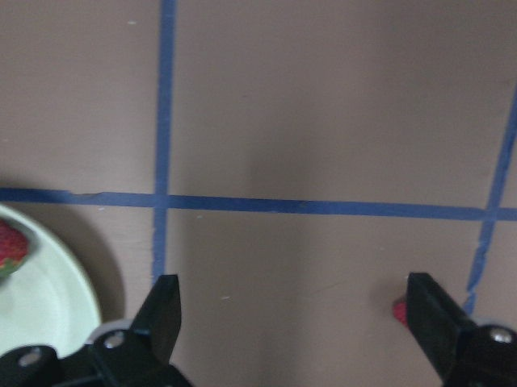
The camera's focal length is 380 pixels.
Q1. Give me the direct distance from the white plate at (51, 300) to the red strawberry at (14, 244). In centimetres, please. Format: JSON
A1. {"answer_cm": 5.0}

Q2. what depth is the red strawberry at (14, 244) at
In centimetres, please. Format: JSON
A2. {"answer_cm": 24.7}

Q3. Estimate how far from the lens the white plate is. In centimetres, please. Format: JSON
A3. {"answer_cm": 27.0}

